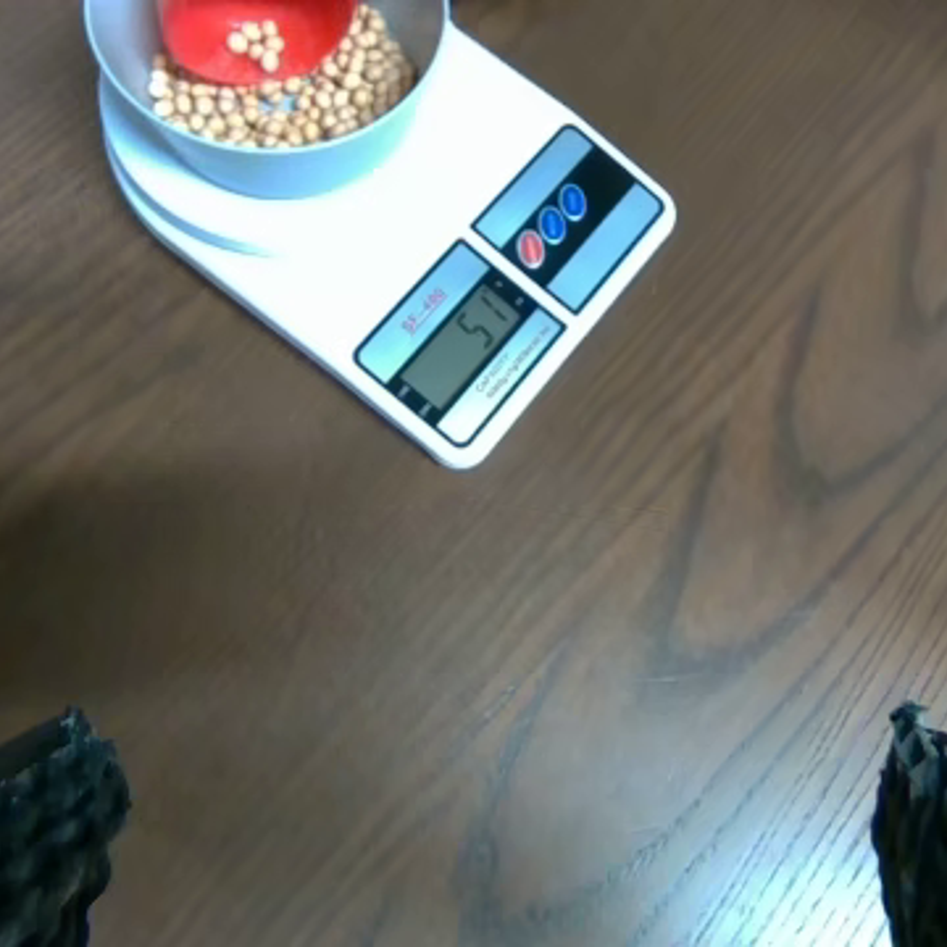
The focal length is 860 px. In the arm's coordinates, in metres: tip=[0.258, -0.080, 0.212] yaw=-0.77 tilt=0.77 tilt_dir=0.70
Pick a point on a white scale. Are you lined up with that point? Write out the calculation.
White scale: pixel (437, 274)
Going straight down, the gripper lands at: (442, 756)
Error right in the image ≈ -0.009 m
Error up in the image ≈ 0.180 m
Image right, in the arm's axes = (cos(yaw), sin(yaw)) = (cos(-0.77), sin(-0.77)) = (0.718, -0.696)
Image up, in the arm's axes = (-sin(yaw), cos(yaw)) = (0.696, 0.718)
Move = error right · image right + error up · image up = -0.009 · (0.718, -0.696) + 0.180 · (0.696, 0.718) = (0.119, 0.136) m
Target = tip + move = (0.258, -0.080) + (0.119, 0.136) = (0.377, 0.056) m
Length of the move = √(0.119² + 0.136²) = 0.181 m
Lined up (within 0.02 m)? 0.181 ≥ 0.02, so no
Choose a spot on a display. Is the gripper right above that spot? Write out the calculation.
Display: pixel (451, 359)
Going straight down, the gripper lands at: (442, 756)
Error right in the image ≈ -0.002 m
Error up in the image ≈ 0.146 m
Image right, in the arm's axes = (cos(yaw), sin(yaw)) = (cos(-0.77), sin(-0.77)) = (0.718, -0.696)
Image up, in the arm's axes = (-sin(yaw), cos(yaw)) = (0.696, 0.718)
Move = error right · image right + error up · image up = -0.002 · (0.718, -0.696) + 0.146 · (0.696, 0.718) = (0.100, 0.106) m
Target = tip + move = (0.258, -0.080) + (0.100, 0.106) = (0.358, 0.026) m
Length of the move = √(0.100² + 0.106²) = 0.146 m
Lined up (within 0.02 m)? 0.146 ≥ 0.02, so no
